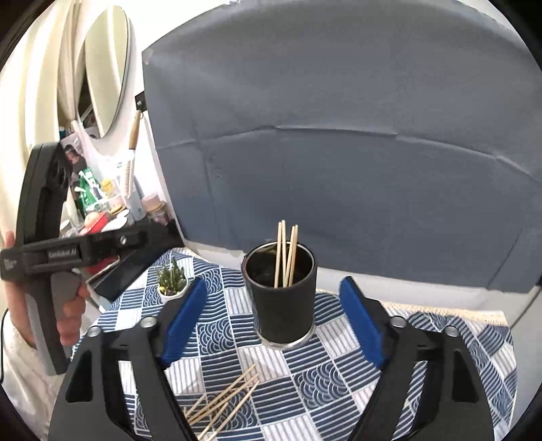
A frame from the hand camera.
The camera sees the surface at (165, 188) at a depth of 0.579 meters.
The actual distance between the surface at (349, 54) and the surface at (216, 317) is close to 0.537 meters.
The surface at (349, 54) and the surface at (216, 317) differ in depth, and the closer of them is the surface at (349, 54).
